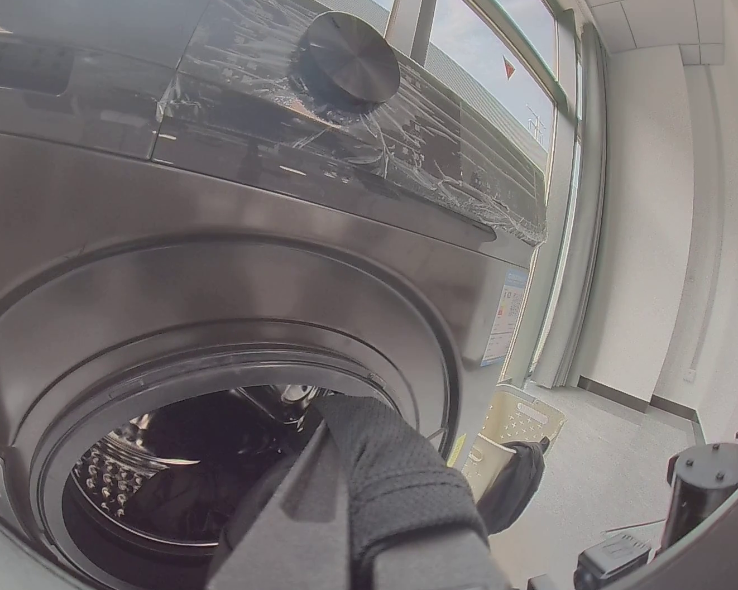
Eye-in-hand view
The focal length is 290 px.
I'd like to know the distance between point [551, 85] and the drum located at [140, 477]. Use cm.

roughly 259.2 cm

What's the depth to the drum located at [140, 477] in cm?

Around 37.4 cm.

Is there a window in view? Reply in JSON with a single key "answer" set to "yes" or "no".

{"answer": "yes"}

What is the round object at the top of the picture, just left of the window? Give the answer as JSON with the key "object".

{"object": "control knob"}

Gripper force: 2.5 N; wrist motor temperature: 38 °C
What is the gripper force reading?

2.5 N

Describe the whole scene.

A gripper is holding dark fabric at the opening of a grey front-loading washing machine, whose control panel is covered in clear plastic film. To the right, a light-coloured basket with dark cloth over its edge sits on a grey floor. Behind it are a window, a grey curtain and pale walls.

